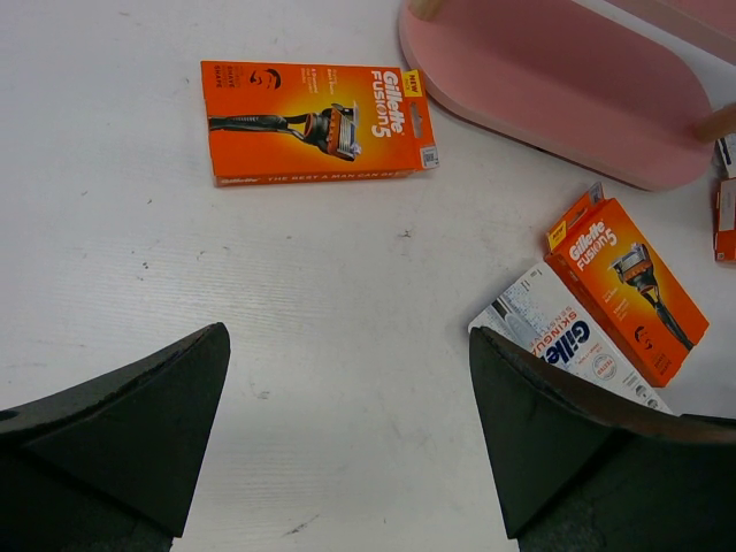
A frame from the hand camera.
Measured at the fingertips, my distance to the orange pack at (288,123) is 275 millimetres.
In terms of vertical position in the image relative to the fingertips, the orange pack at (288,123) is further up.
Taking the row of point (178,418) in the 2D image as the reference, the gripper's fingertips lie above it.
